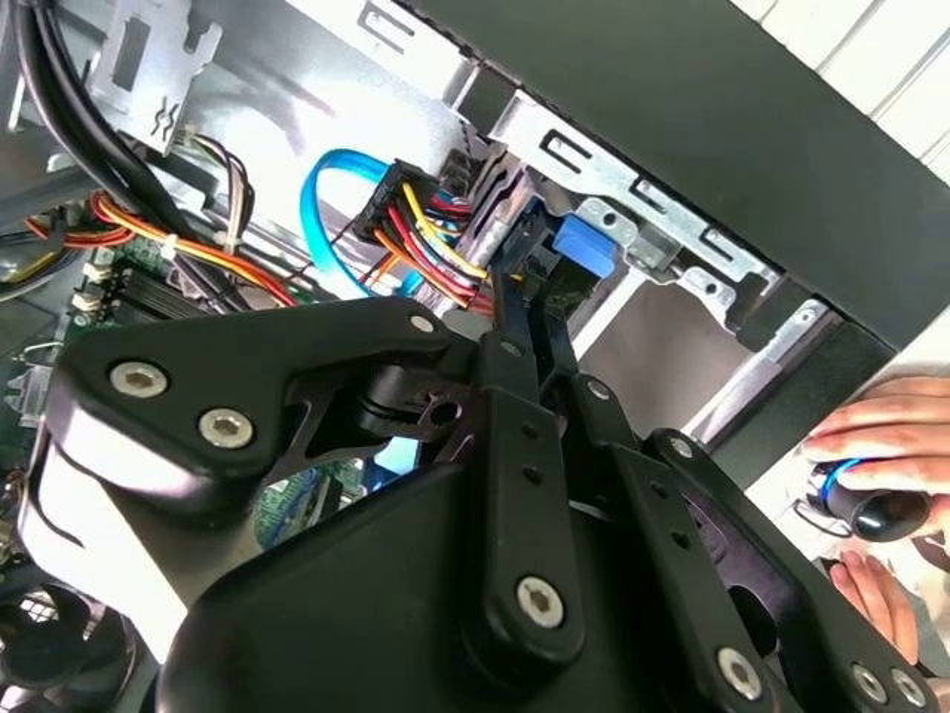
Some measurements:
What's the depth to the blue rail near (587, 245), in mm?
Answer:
153 millimetres.
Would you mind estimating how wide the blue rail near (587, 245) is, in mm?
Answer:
11 millimetres.
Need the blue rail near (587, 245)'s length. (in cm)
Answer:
1.7 centimetres.
